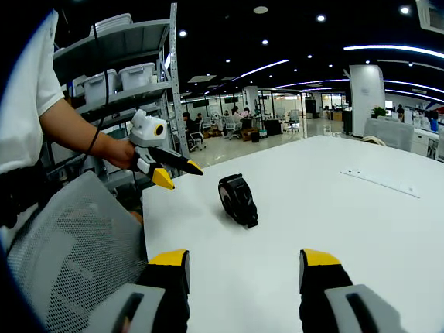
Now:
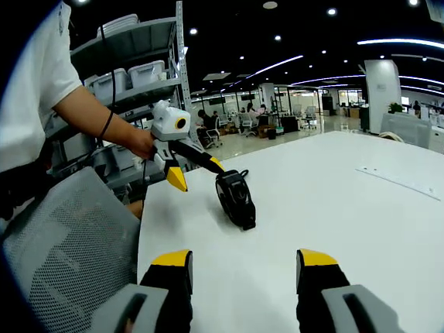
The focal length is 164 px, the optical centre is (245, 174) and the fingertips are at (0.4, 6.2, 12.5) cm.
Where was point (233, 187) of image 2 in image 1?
[238, 190]
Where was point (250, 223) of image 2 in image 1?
[253, 221]
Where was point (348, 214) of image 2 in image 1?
[337, 212]
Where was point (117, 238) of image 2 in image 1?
[126, 244]
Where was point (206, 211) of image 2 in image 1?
[208, 213]
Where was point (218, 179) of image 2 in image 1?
[222, 183]
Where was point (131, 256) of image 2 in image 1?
[140, 261]
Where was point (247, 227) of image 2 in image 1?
[250, 225]
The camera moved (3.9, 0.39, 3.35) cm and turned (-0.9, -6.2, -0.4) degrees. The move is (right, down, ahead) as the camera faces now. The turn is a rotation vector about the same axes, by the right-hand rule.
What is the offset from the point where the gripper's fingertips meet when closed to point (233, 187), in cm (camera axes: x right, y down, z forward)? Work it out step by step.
Same point in image 1: (238, 190)
Lens distortion: small
Corrected for the turn = (238, 190) rotated by (0.9, 6.2, 0.4) degrees = (256, 187)
Parallax in x = 256 - 233 = 23 px
Pixels from centre = 256 - 245 = 11 px
Depth = (focal length * move right - pixels from centre * move ahead) / parallax = (164 * 3.9 - 11 * 3.35) / 23 = (639.6 - 36.85) / 23 = 602.75 / 23 = 26.2 cm
Right of the camera = (x - centre x) * depth / focal length = (233 - 245) * 26.2 / 164 = -1.9 cm
Down from the camera = (y - centre y) * depth / focal length = (187 - 174) * 26.2 / 164 = 2.1 cm
From the fingertips = (right, down, depth) - fingertips = (-1.9, 2.1, 26.2) - (0.4, 6.2, 12.5) = (-2.3, -4.1, 13.7) cm
If I closed now, would that point be between the fingertips? no
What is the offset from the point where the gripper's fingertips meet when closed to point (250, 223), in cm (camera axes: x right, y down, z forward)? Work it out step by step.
Same point in image 1: (253, 221)
Lens distortion: small
Corrected for the turn = (253, 221) rotated by (0.9, 6.2, 0.4) degrees = (271, 219)
Parallax in x = 271 - 250 = 21 px
Pixels from centre = 271 - 245 = 26 px
Depth = (focal length * move right - pixels from centre * move ahead) / parallax = (164 * 3.9 - 26 * 3.35) / 21 = (639.6 - 87.1) / 21 = 552.5 / 21 = 26.3 cm
Right of the camera ~ 0.9 cm
Down from the camera ~ 8.1 cm
From the fingertips = (right, down, depth) - fingertips = (0.9, 8.1, 26.3) - (0.4, 6.2, 12.5) = (0.5, 1.9, 13.8) cm
If I closed now, would that point be between the fingertips? no
